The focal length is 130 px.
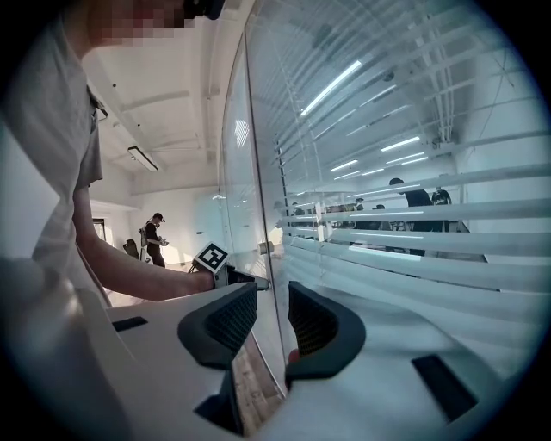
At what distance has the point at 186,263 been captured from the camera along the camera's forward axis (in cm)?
357.3

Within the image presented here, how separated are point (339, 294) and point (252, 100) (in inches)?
20.45

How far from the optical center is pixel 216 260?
274mm

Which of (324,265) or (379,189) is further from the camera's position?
(324,265)

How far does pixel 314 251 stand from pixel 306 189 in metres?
0.099

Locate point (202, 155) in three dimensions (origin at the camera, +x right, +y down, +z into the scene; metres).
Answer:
(-2.301, -2.063, 3.645)

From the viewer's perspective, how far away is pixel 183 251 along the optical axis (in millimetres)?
3583

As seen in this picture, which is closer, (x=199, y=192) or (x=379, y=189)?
(x=379, y=189)

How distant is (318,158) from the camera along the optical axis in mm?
167

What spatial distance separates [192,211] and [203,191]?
2.465 ft

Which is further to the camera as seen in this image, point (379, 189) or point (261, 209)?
point (261, 209)

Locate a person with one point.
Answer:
(156, 237)

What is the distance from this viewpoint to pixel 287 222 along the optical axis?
0.267m

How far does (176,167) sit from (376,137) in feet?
17.066

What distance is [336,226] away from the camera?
0.513 feet

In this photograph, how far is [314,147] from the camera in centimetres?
16.9

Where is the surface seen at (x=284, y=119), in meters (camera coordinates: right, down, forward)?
(0.021, -0.200, 0.222)

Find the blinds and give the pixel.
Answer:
[413,233]

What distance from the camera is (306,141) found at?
0.181 m
